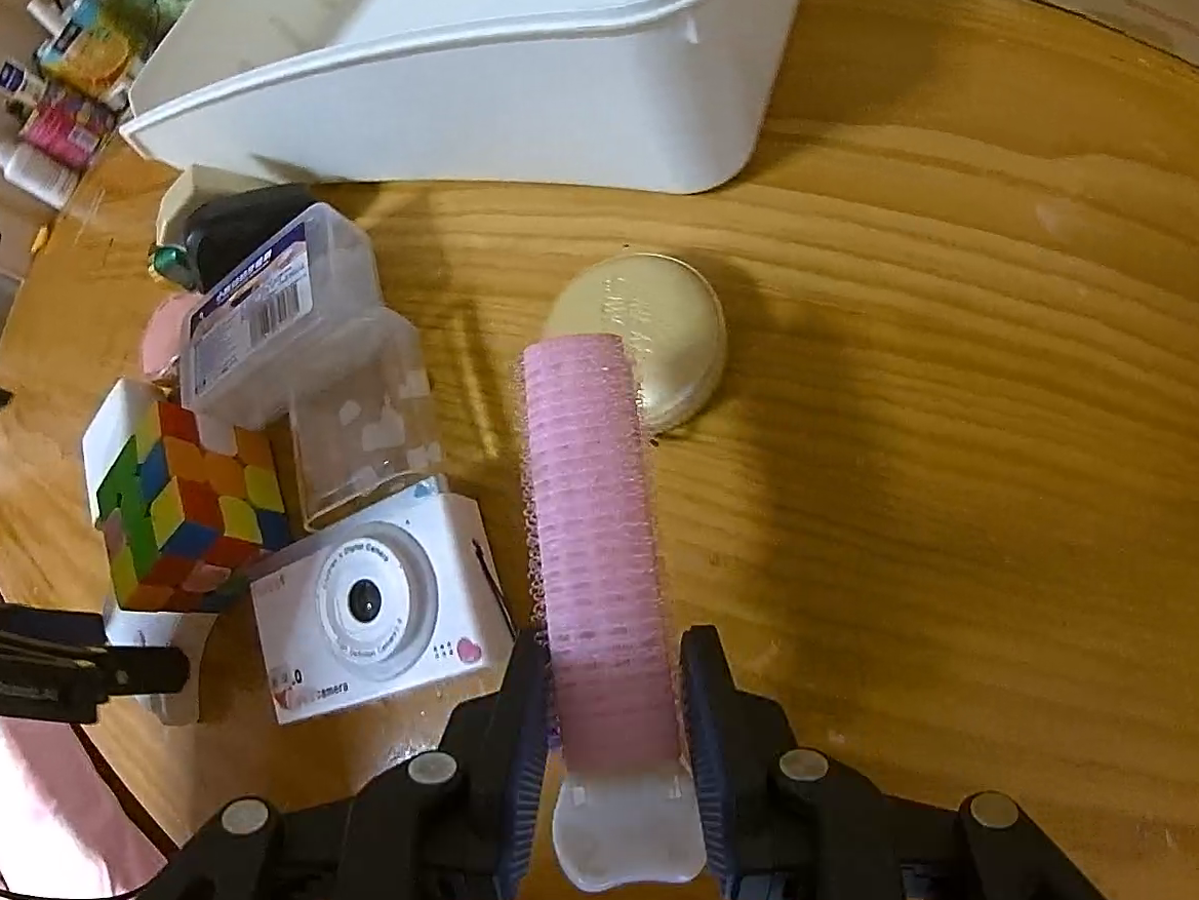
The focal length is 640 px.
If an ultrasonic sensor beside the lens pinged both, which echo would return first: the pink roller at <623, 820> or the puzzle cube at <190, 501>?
The pink roller
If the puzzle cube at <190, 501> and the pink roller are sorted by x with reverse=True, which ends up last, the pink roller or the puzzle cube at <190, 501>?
The puzzle cube
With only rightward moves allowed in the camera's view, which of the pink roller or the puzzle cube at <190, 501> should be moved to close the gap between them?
The puzzle cube
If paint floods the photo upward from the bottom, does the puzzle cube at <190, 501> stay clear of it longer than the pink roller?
Yes
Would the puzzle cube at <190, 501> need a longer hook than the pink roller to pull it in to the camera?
Yes
